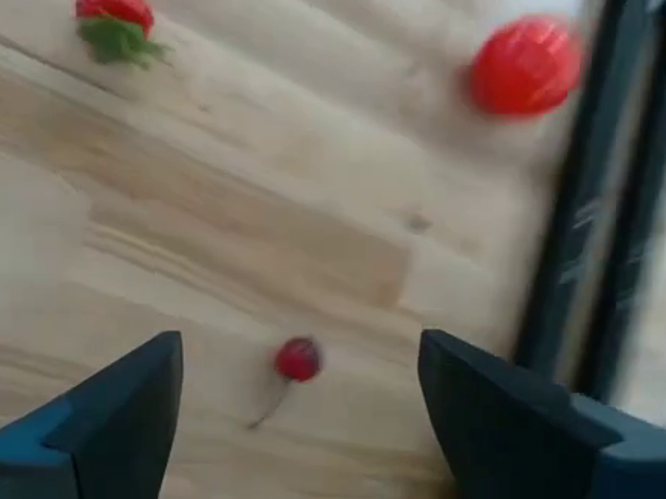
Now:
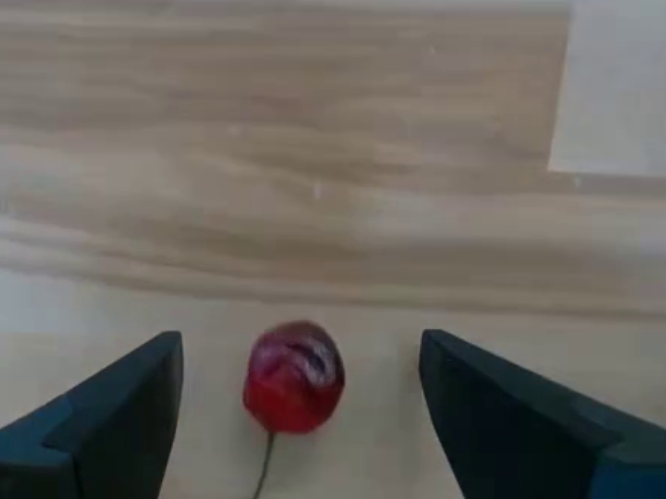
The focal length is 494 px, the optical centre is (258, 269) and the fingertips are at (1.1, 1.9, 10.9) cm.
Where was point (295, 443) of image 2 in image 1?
[297, 388]
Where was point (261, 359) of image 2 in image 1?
[295, 341]
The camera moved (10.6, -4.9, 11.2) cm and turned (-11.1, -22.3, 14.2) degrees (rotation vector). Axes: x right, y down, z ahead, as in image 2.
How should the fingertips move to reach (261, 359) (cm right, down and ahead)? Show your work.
Match in image 1: (295, 341)
Lens distortion: small
With the camera's turn undone = (295, 341) rotated by (11.1, 22.3, -14.2) degrees = (509, 209)
Shift in x = 509 - 261 = 248 px
Pixels from centre = 509 - 258 = 251 px
Depth = (focal length * move right - pixels from centre * move ahead) / shift = (494 * 10.6 - 251 * 11.2) / 248 = (5236.4 - 2811.2) / 248 = 2425.2 / 248 = 9.8 cm
Right of the camera = (x - centre x) * depth / focal length = (261 - 258) * 9.8 / 494 = 0.1 cm
Down from the camera = (y - centre y) * depth / focal length = (359 - 269) * 9.8 / 494 = 1.8 cm
Offset = (right, down, depth) - fingertips = (0.1, 1.8, 9.8) - (1.1, 1.9, 10.9) = (-1.0, -0.1, -1.1) cm
Would the fingertips close on that exact spot? yes
